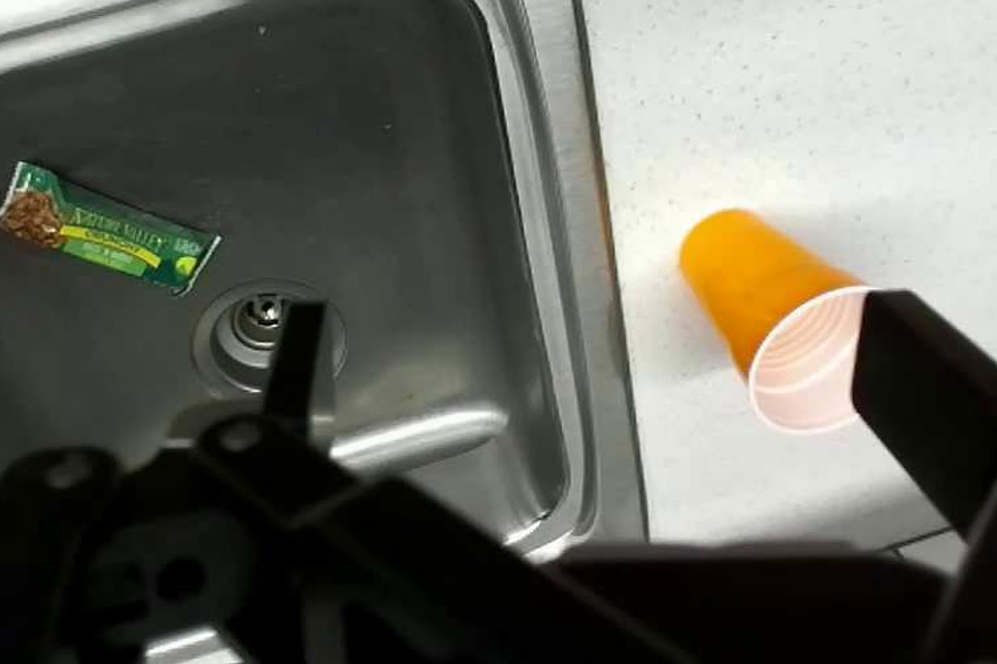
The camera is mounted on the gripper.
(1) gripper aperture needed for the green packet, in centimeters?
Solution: 4.8 centimetres
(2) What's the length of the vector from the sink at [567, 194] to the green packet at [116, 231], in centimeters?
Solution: 29.9 centimetres
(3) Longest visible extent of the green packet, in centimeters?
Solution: 13.4 centimetres
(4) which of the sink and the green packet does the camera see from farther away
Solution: the green packet
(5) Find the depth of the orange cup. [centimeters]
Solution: 52.9 centimetres
